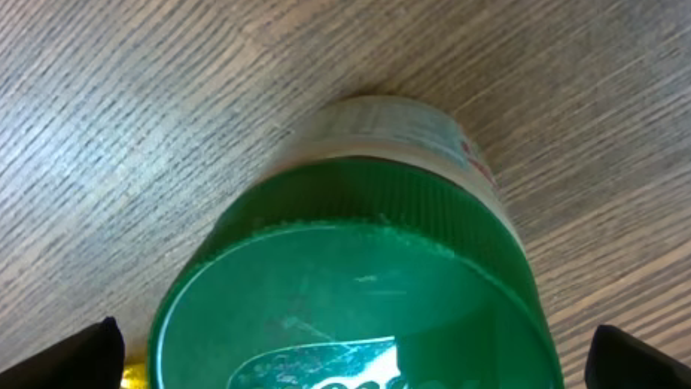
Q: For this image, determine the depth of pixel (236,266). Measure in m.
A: 0.071 m
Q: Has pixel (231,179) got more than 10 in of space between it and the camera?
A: No
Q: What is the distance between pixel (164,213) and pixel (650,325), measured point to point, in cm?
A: 16.7 cm
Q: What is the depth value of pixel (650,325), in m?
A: 0.159 m
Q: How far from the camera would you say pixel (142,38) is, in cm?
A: 14.4 cm
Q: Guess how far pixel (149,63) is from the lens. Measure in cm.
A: 14.7 cm
